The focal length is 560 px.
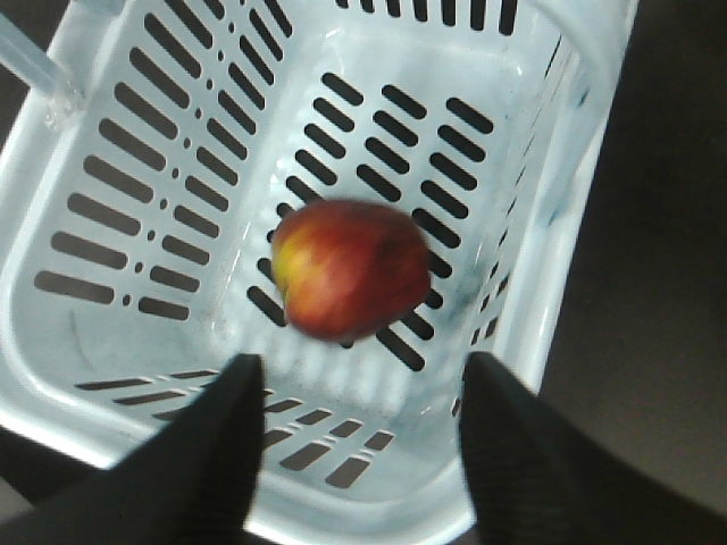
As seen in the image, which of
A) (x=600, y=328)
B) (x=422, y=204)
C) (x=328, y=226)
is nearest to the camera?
(x=328, y=226)

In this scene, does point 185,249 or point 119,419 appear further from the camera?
point 185,249

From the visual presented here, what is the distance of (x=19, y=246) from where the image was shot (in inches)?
8.08

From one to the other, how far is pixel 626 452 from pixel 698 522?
0.808 feet

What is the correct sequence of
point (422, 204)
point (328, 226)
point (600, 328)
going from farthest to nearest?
1. point (422, 204)
2. point (600, 328)
3. point (328, 226)

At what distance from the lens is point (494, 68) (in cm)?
33.7

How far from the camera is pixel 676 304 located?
297 mm

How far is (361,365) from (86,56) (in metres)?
0.199

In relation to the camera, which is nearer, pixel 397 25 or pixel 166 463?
pixel 166 463

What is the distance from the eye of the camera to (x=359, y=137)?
34.7cm

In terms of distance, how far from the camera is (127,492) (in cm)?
6.9

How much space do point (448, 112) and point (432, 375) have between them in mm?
156

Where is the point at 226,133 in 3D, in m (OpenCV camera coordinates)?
(-0.079, -0.071, 0.319)

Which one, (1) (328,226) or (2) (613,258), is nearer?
(1) (328,226)

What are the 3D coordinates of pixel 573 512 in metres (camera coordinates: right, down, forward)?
(0.024, 0.029, 0.066)

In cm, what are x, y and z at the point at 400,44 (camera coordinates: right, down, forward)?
(2.1, -13.3, 35.1)

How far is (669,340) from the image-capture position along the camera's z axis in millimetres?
294

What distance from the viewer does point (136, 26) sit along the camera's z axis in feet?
0.746

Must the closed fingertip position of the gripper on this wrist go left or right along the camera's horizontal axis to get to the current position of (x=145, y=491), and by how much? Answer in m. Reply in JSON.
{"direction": "left", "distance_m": 0.027}

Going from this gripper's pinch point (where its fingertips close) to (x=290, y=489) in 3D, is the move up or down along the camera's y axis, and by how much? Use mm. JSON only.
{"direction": "down", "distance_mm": 41}

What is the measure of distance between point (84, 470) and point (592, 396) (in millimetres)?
271

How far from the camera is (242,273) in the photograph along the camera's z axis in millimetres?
337

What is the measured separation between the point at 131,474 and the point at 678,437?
0.943 feet

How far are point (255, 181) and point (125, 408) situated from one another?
0.172m

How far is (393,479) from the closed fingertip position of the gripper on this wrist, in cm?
8.6

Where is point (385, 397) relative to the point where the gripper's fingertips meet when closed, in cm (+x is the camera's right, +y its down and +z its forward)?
(1.0, 4.6, 19.1)

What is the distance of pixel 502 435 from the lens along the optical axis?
0.095m
